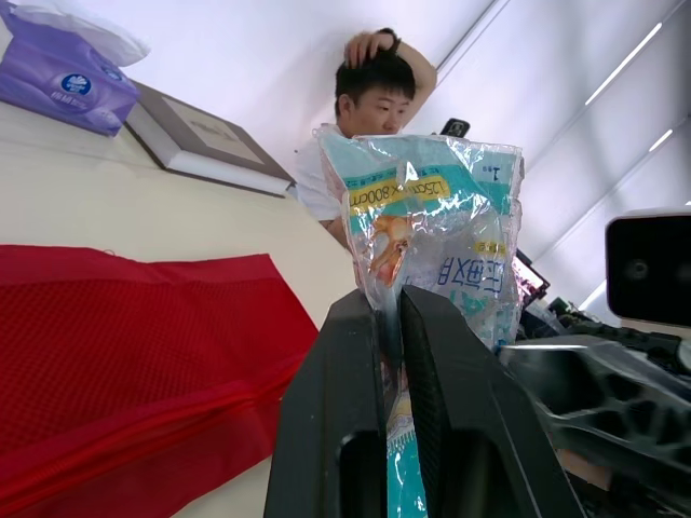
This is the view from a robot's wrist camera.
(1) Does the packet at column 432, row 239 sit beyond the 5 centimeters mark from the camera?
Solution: Yes.
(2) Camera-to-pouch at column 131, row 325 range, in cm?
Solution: 26.0
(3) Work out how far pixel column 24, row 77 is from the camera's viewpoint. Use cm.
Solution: 37.5
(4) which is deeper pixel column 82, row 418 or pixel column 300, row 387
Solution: pixel column 82, row 418
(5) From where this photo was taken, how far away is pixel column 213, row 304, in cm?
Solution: 33.5
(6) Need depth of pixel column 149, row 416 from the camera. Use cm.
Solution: 22.0
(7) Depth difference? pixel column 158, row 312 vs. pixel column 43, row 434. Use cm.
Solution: 10.5
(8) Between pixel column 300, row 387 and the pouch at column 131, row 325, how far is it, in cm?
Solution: 23.2
